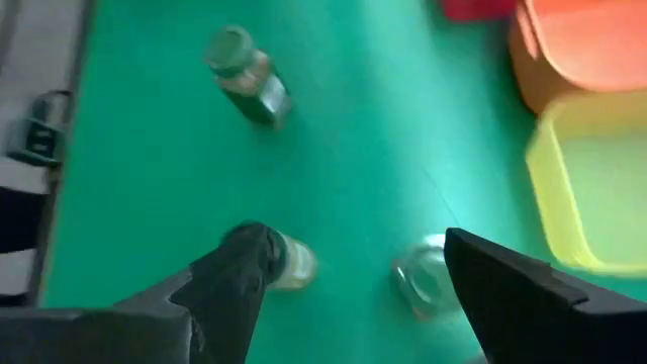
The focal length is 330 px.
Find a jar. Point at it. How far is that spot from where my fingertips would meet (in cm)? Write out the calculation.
Where the fingertips would meet: pixel (359, 240), depth ~ 10.9 cm
Jar: pixel (248, 80), depth ~ 28.6 cm
Forward = object depth - fingertip depth = 28.6 - 10.9 = 17.7 cm
Right of the fingertips ~ -7.9 cm
Down from the fingertips ~ -10.8 cm
Total distance = sqrt(forward**2 + right**2 + down**2) = sqrt(17.7**2 + (-7.9)**2 + (-10.8)**2) = 22.2 cm
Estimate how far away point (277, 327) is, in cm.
29.7
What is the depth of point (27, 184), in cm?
40.8
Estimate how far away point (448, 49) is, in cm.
35.3
